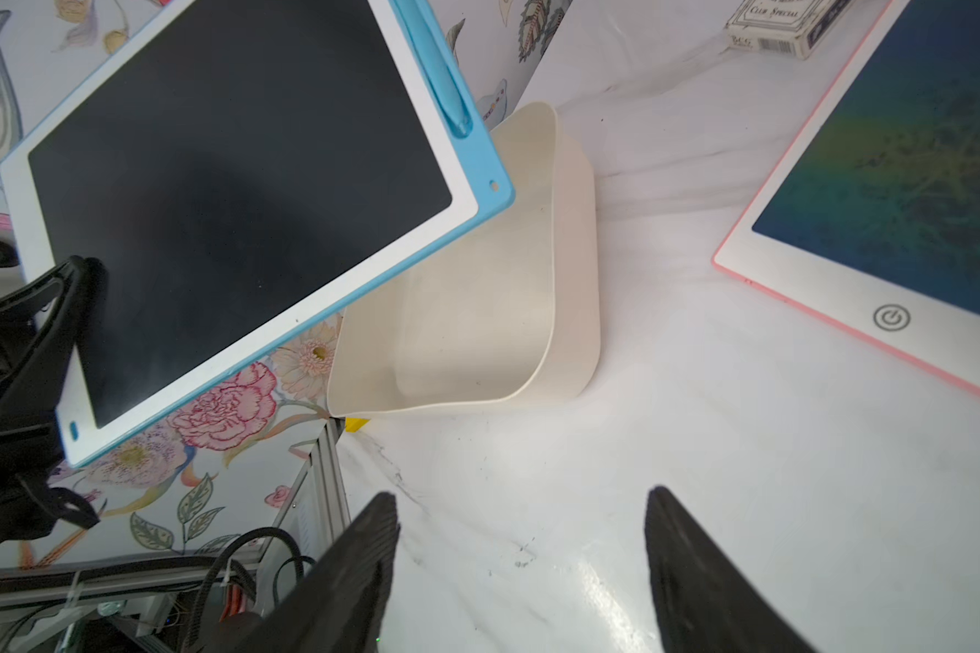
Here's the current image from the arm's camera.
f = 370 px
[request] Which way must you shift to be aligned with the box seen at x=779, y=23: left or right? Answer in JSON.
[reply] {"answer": "right"}
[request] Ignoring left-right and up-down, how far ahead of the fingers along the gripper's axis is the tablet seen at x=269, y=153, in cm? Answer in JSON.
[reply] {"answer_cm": 12.2}
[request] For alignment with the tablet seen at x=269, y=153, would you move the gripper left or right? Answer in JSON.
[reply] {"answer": "left"}
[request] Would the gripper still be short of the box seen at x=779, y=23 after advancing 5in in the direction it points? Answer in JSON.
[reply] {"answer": true}
